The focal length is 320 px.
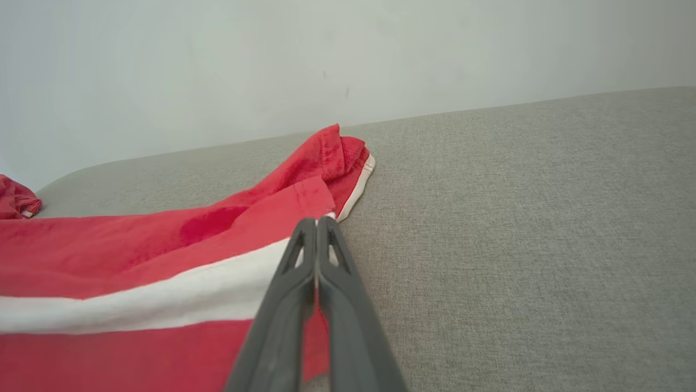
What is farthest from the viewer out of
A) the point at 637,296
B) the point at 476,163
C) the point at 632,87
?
the point at 632,87

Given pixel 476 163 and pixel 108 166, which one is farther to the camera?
pixel 108 166

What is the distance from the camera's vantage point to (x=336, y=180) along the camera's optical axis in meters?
0.26

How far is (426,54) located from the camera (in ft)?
1.66

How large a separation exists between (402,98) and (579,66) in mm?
253

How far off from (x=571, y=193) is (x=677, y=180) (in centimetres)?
6.9

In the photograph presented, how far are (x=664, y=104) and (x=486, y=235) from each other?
261 mm

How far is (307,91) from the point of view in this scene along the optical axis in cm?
57.1

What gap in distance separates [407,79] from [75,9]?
62.5 centimetres

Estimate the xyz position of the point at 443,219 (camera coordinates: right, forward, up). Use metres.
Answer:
(0.067, 0.226, -0.017)

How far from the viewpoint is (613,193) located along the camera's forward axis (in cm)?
21.5

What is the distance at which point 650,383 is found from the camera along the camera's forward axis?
0.13 metres

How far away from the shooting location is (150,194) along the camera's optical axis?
35.5 centimetres

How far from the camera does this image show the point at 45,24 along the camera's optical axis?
0.59 m

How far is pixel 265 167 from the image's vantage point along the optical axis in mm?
354

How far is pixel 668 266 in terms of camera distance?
0.546 feet

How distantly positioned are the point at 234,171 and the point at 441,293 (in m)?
0.27

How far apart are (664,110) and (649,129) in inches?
2.05

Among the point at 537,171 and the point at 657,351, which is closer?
the point at 657,351

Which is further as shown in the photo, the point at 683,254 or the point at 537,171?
the point at 537,171

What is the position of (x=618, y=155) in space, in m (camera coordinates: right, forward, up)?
(0.206, 0.248, 0.030)

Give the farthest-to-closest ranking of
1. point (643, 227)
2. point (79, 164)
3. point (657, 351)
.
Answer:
point (79, 164), point (643, 227), point (657, 351)

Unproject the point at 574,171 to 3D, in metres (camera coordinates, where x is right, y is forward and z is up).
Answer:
(0.167, 0.241, 0.018)
